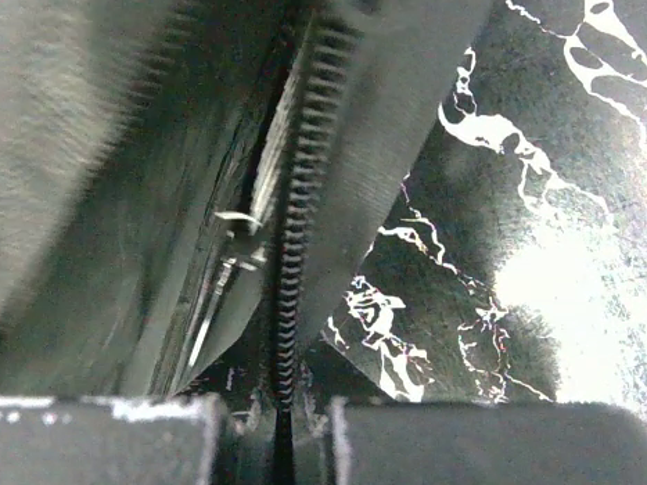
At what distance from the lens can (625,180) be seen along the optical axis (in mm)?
229

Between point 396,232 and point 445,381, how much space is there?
0.242 ft

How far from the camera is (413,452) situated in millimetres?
39

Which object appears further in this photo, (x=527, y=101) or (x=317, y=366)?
(x=527, y=101)

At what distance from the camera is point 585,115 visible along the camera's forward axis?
22.9 centimetres

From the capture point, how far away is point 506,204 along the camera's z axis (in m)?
0.242

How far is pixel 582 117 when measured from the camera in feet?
0.754

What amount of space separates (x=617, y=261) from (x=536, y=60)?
91 millimetres

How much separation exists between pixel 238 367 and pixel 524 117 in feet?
0.620

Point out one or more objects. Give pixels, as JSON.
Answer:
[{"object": "bag", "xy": [122, 111]}]

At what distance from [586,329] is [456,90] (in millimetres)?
118

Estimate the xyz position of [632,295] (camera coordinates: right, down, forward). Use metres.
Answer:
(0.129, 0.022, 0.233)

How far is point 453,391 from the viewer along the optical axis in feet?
0.844

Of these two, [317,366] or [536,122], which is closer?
[317,366]

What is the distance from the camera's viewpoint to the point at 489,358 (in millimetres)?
251

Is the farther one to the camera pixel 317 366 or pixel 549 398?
pixel 549 398

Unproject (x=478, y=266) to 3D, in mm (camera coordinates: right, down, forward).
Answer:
(69, 11, 248)

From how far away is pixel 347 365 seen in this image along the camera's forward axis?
0.097 m
